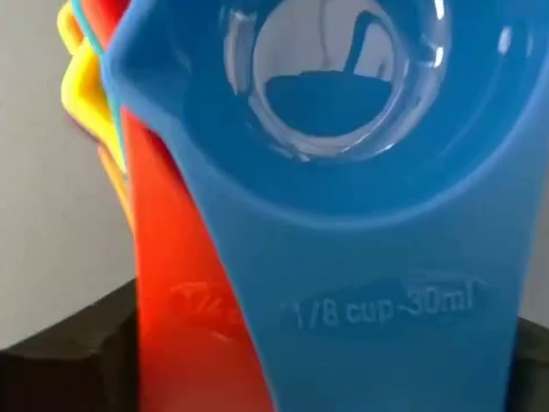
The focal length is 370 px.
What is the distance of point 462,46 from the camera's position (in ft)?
0.31

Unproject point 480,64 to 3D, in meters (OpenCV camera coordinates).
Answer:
(0.047, -0.032, 0.087)

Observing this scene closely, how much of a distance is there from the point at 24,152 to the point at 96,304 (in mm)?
82

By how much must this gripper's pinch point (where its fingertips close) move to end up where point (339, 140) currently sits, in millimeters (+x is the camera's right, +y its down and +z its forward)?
(16, -39, -2)

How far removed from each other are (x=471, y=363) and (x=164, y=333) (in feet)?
0.18

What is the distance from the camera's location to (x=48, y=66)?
0.385 feet

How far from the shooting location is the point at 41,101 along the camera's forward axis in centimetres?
12.0

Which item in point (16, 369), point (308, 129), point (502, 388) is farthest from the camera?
point (308, 129)

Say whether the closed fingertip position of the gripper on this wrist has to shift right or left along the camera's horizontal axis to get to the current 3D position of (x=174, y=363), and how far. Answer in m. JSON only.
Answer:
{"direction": "left", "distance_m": 0.021}

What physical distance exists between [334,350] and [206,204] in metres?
0.04

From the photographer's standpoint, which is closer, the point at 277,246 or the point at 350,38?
the point at 277,246

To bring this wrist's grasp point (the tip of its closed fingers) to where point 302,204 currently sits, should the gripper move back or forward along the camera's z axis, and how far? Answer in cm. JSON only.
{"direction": "back", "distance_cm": 4.1}

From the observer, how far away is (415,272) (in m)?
0.07

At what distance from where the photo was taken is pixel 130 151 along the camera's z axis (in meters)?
0.07

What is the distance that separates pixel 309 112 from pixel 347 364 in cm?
6.9

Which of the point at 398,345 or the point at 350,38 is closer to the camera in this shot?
the point at 398,345

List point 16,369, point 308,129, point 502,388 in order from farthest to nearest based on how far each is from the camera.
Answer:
point 308,129 → point 502,388 → point 16,369

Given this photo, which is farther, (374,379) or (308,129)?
(308,129)

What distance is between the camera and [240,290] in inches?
2.60

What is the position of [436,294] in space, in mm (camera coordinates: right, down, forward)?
(28, 15, 66)

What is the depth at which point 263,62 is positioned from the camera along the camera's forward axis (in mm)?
108

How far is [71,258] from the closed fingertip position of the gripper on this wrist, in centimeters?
8.2

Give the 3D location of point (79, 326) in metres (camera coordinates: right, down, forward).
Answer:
(-0.035, 0.022, 0.063)

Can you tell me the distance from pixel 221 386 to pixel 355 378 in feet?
0.08

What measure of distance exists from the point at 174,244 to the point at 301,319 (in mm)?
27

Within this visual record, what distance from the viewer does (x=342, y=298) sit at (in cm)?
6.6

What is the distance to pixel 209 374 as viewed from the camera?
0.232 feet
